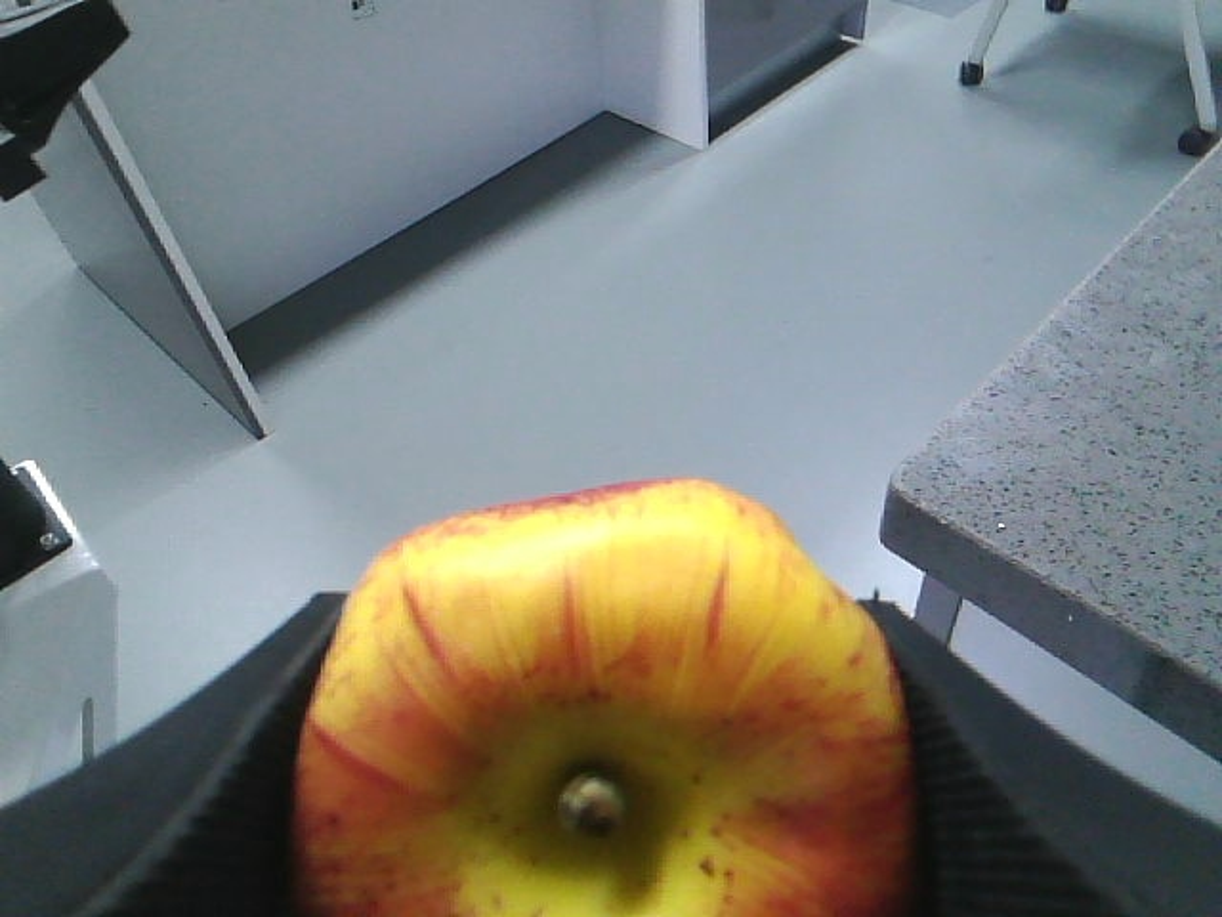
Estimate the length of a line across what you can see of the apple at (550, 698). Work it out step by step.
True size ≈ 5.7 cm
Endpoints: (312, 698), (902, 698)
Size in the image = 902 − 312 = 590 px
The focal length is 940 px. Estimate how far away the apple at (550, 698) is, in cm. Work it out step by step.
Distance = focal length × true size / size in the image = 940 × 5.7 / 590 = 9.1 cm
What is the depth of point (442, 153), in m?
2.056
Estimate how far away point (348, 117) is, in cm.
185.2
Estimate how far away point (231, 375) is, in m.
1.557
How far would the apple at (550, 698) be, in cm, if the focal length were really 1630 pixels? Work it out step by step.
Distance = focal length × true size / size in the image = 1630 × 5.7 / 590 = 15.7 cm
